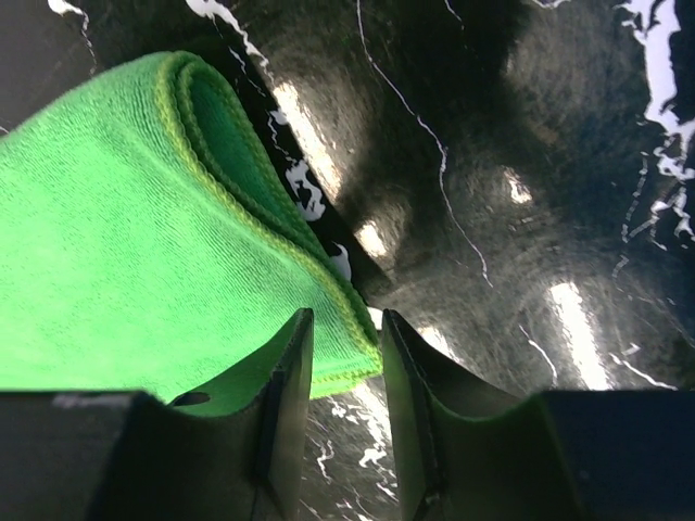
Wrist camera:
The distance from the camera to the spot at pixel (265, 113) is 13.2 cm.
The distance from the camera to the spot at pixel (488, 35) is 11.0 cm.
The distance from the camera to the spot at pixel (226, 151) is 12.7 cm.
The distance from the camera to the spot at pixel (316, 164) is 14.0 cm.
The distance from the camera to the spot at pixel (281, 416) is 8.3 cm.
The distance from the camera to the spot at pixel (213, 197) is 12.4 cm.
